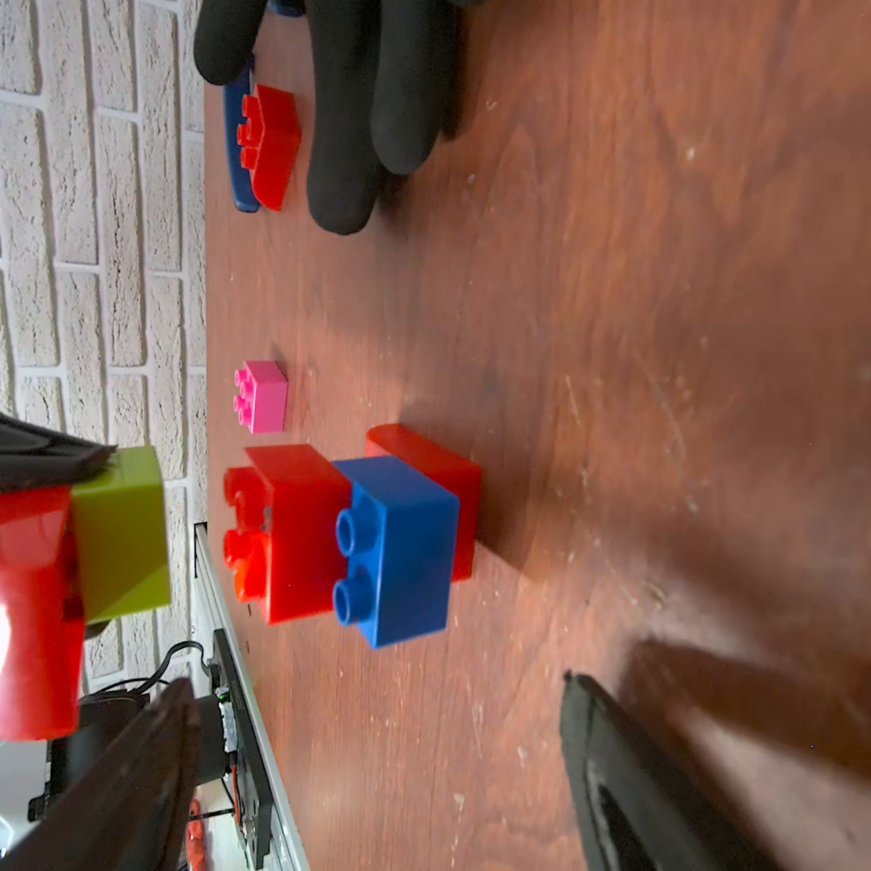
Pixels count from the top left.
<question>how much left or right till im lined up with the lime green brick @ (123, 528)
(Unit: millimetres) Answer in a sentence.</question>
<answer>With respect to the gripper tips, the lateral displacement of the lime green brick @ (123, 528) is 64 millimetres to the left.</answer>
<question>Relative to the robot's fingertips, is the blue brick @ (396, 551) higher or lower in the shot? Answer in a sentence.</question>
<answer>In the shot, the blue brick @ (396, 551) appears higher than the robot's fingertips.</answer>
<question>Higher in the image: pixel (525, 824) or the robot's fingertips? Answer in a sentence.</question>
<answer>In the image, the robot's fingertips appear higher than pixel (525, 824).</answer>
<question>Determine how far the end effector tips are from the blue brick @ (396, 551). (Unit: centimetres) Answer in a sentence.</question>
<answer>Right now, the blue brick @ (396, 551) is 2.8 centimetres from the gripper tips.</answer>
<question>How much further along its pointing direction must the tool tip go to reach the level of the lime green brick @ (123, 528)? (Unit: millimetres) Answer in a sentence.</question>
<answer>The gripper's remaining advance to be level with the lime green brick @ (123, 528) is 32 millimetres.</answer>
